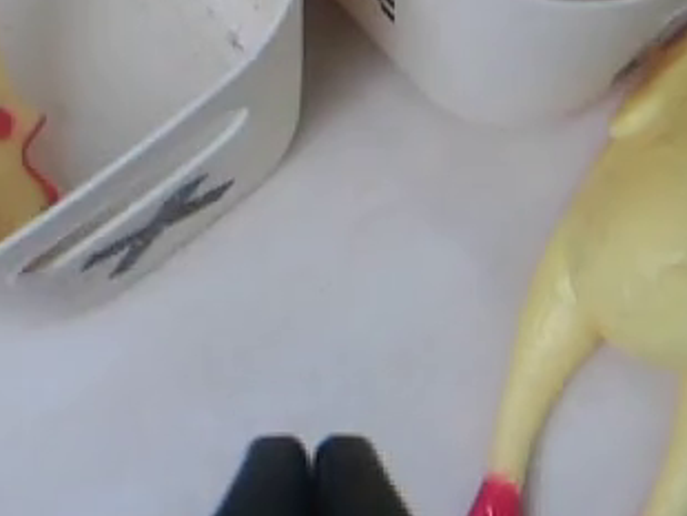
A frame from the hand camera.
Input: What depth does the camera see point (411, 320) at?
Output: 39.5cm
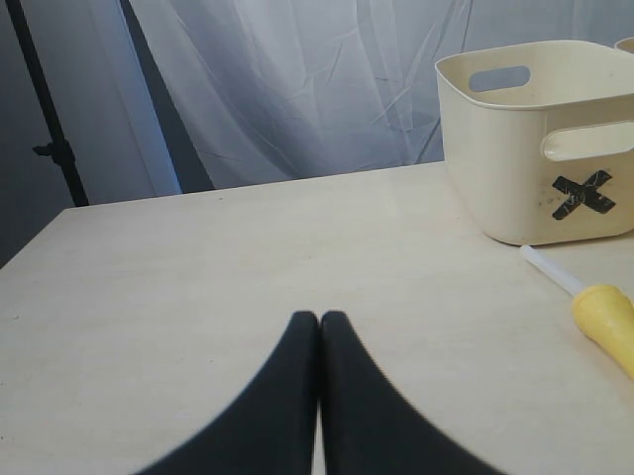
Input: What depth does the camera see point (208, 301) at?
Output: 47.0cm
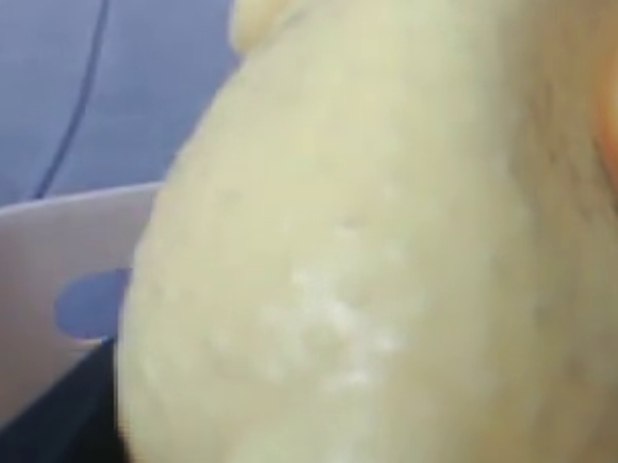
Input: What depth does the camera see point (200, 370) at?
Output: 8.4cm
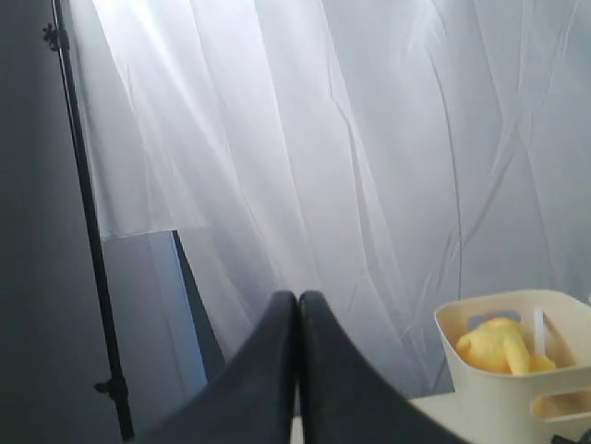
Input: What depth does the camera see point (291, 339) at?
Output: 9.1cm
